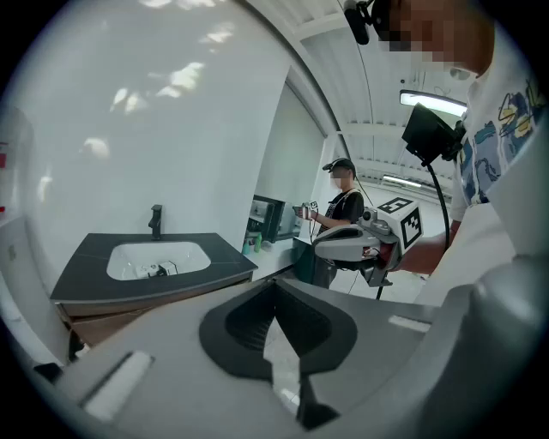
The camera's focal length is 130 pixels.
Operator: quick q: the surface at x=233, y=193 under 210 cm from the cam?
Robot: yes
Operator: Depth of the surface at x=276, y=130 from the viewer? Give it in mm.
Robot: 1305 mm
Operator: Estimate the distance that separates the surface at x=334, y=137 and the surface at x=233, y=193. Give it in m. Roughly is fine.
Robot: 2.36 m
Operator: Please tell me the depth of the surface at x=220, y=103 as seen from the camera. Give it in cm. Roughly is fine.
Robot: 62 cm
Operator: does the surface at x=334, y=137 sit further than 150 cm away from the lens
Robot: yes
